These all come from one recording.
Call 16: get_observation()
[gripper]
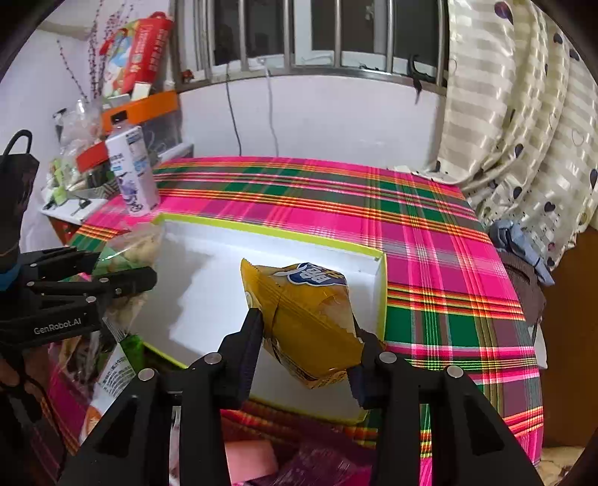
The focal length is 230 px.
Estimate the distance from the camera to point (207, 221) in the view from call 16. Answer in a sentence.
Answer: The picture puts point (207, 221) in the view from call 16 at a depth of 0.251 metres.
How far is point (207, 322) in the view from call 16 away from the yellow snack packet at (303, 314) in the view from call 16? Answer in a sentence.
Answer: The yellow snack packet at (303, 314) in the view from call 16 lies at a distance from point (207, 322) in the view from call 16 of about 0.129 metres.
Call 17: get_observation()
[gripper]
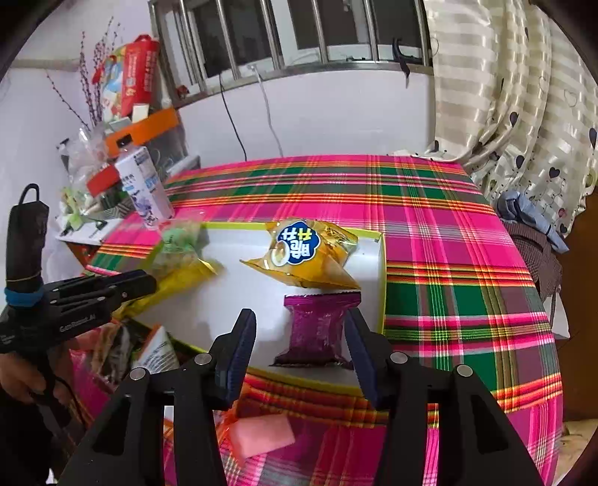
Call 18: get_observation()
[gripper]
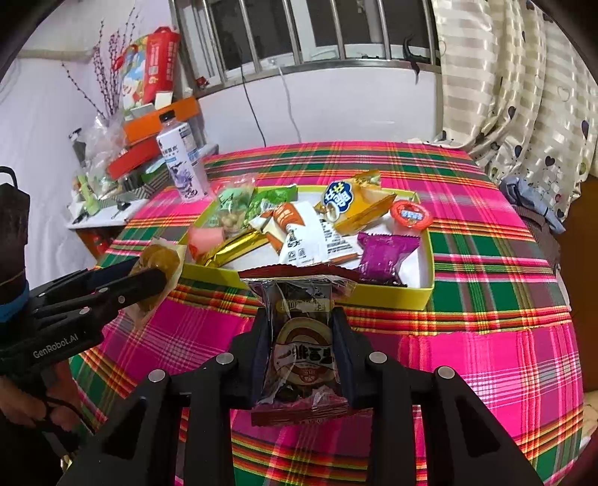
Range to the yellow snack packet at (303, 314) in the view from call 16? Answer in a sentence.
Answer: The yellow snack packet at (303, 314) in the view from call 16 has a depth from the camera of 0.096 metres.
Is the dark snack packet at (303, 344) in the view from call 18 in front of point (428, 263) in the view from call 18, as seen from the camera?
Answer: yes
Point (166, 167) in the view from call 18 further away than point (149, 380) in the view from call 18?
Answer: yes
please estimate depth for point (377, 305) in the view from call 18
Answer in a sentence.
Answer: The range from the camera to point (377, 305) in the view from call 18 is 0.191 metres.
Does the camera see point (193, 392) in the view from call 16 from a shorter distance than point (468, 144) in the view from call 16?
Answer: yes
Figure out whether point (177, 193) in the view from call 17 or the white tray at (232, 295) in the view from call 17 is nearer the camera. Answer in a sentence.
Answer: Weighing the white tray at (232, 295) in the view from call 17 against point (177, 193) in the view from call 17 for camera distance, the nearer is the white tray at (232, 295) in the view from call 17.
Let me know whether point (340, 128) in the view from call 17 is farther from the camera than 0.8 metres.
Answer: no
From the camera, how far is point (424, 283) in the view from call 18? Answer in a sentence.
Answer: Seen from the camera, point (424, 283) in the view from call 18 lies at a depth of 0.186 metres.
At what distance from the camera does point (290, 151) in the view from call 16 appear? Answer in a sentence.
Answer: Looking through the camera, point (290, 151) in the view from call 16 is about 0.665 metres away.
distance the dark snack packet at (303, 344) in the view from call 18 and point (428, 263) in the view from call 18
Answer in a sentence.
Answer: The actual distance between the dark snack packet at (303, 344) in the view from call 18 and point (428, 263) in the view from call 18 is close to 0.148 metres.
